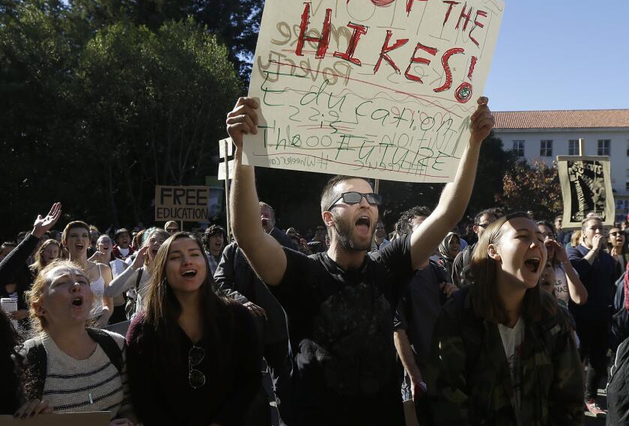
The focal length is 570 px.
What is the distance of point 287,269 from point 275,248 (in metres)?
0.10

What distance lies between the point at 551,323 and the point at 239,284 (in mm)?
2713

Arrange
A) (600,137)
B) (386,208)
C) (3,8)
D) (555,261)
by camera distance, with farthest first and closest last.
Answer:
(600,137) > (386,208) > (3,8) > (555,261)

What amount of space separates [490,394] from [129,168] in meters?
23.7

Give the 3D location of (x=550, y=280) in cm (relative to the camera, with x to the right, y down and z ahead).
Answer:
(169, 48, 409)

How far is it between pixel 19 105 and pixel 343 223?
2082cm

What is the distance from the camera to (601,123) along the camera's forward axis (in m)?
61.0

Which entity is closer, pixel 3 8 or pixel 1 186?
pixel 1 186

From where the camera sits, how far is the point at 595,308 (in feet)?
18.9

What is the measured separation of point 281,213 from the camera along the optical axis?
30231 mm

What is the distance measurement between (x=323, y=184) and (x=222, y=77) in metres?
8.46

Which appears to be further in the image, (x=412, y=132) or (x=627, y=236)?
(x=627, y=236)

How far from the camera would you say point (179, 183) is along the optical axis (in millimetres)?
23640

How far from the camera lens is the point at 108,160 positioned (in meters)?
21.8

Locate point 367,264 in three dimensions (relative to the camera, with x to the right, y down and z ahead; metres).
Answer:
(0.22, 0.22, 2.40)

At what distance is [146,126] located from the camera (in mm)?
22990

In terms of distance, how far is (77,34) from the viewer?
23.3 metres

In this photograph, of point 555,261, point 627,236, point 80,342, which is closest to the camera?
point 80,342

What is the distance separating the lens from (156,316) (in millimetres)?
2459

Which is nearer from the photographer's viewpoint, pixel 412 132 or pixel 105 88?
pixel 412 132

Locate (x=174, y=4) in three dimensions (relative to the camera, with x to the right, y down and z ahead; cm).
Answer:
(-677, -1013, 2789)

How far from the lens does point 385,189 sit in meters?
37.2

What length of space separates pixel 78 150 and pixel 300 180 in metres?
11.3
